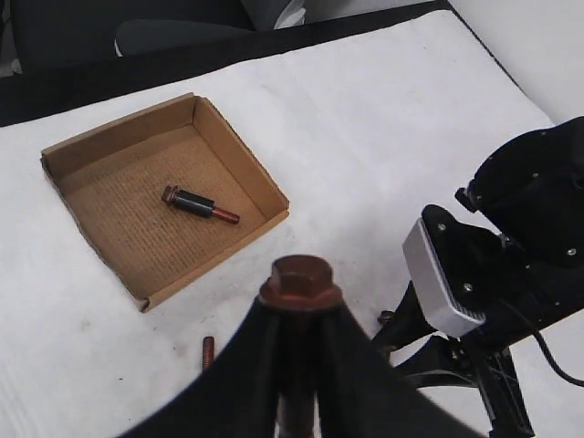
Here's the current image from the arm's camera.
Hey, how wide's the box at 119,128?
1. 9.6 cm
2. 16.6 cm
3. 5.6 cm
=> 2. 16.6 cm
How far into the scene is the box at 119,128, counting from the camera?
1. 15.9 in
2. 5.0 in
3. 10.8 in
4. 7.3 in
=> 1. 15.9 in
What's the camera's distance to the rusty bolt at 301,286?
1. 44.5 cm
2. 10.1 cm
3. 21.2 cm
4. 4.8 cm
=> 2. 10.1 cm
